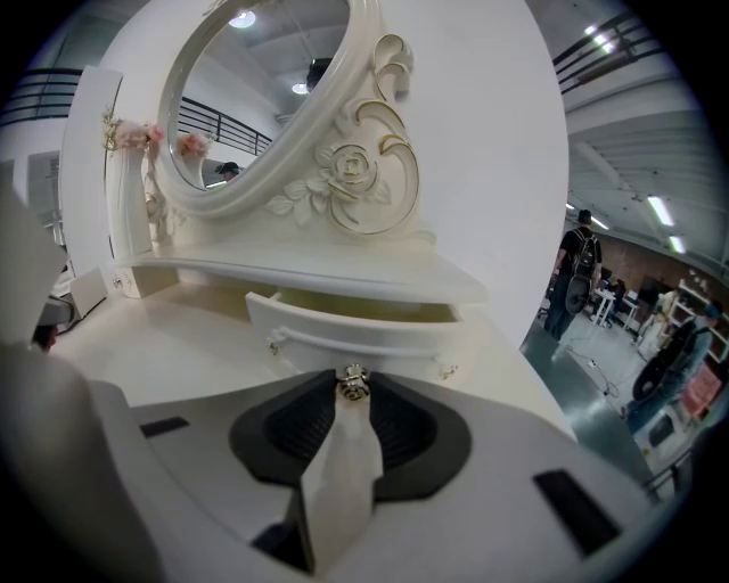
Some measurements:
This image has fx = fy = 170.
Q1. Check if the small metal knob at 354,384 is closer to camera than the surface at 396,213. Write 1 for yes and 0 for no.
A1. 1

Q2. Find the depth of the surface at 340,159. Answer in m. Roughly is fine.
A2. 0.18 meters

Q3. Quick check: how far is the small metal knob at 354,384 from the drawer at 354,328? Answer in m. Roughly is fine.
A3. 0.04 meters

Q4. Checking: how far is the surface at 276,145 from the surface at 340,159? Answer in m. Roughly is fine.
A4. 0.09 meters

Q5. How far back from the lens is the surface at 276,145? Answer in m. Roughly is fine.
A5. 0.18 meters

